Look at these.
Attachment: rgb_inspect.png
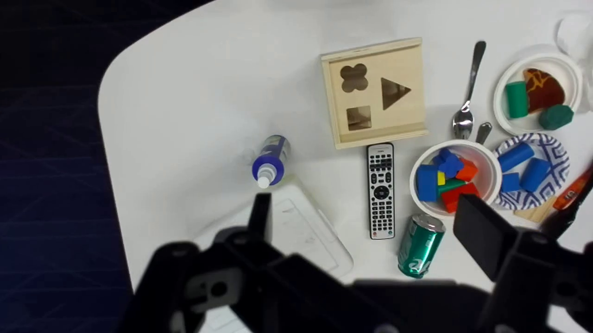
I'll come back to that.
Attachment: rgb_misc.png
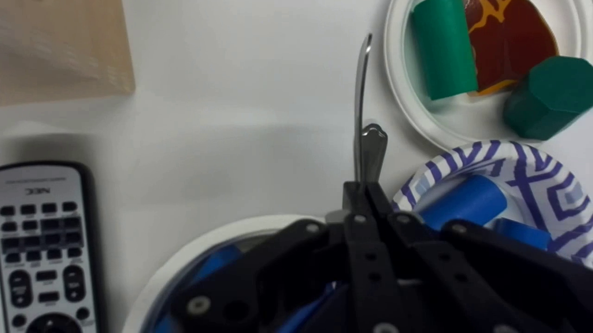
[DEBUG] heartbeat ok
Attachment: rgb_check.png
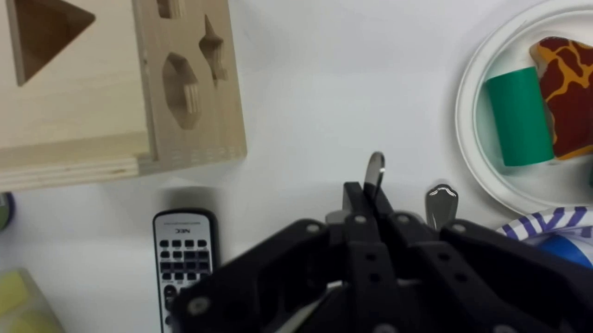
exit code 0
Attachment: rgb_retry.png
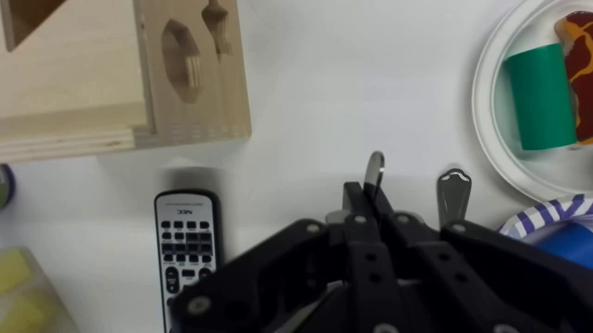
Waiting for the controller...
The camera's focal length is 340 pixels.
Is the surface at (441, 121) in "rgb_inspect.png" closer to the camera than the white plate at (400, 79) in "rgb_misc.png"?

No

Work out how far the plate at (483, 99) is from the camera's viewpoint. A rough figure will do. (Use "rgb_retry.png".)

0.22 m

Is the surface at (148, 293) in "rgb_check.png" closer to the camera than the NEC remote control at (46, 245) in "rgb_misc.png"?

No

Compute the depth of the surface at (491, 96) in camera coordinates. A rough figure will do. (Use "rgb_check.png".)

0.23 m

